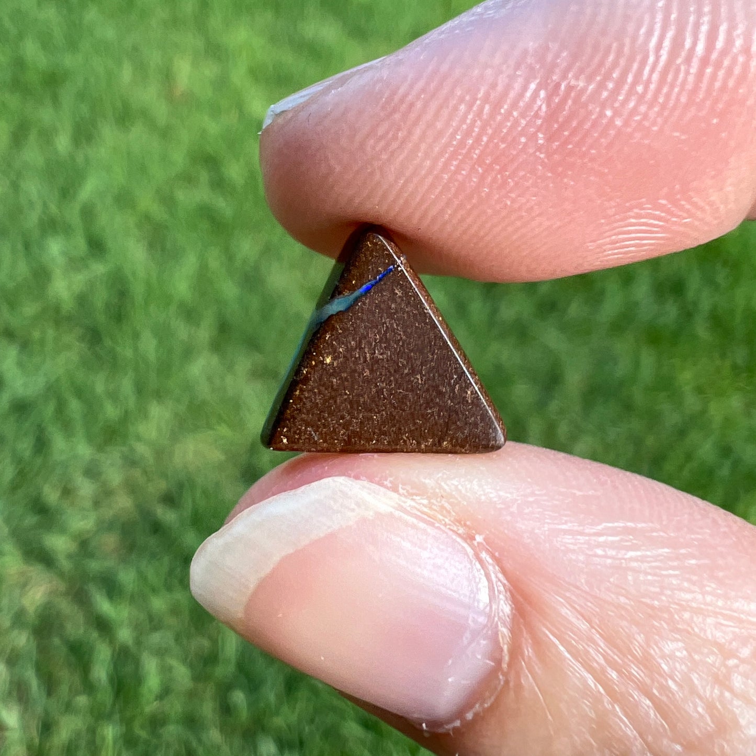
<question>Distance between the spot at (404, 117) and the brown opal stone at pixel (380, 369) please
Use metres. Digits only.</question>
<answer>0.013</answer>
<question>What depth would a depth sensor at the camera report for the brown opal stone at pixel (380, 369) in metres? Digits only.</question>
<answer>0.058</answer>
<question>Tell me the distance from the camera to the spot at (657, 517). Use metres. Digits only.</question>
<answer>0.056</answer>
